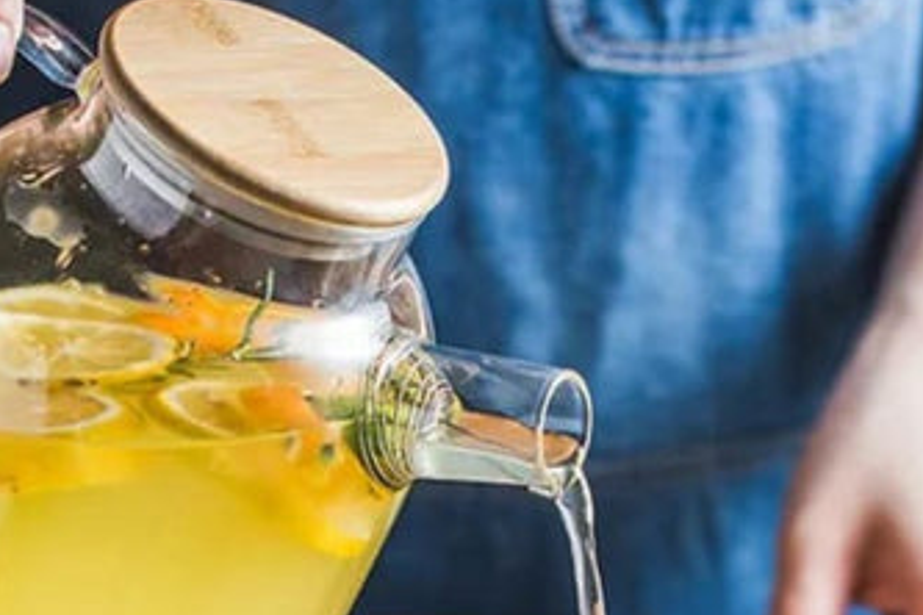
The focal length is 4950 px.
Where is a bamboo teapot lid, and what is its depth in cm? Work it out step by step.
Pixel: (275, 114)
Opposite edges: (106, 26), (436, 200)
Span in the image = √((436 − 106)² + (200 − 26)²) = 373 px
True span ≈ 8.7 cm
Depth = focal length × true span ÷ span in the image = 4950 × 8.7 ÷ 373 = 115.5 cm
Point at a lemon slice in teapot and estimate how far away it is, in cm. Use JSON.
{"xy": [59, 339], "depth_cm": 116.1}
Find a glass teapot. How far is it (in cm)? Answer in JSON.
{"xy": [134, 428], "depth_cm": 114.9}
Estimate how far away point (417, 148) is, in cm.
116.0
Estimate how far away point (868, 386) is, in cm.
158.2
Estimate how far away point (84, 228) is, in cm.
117.3
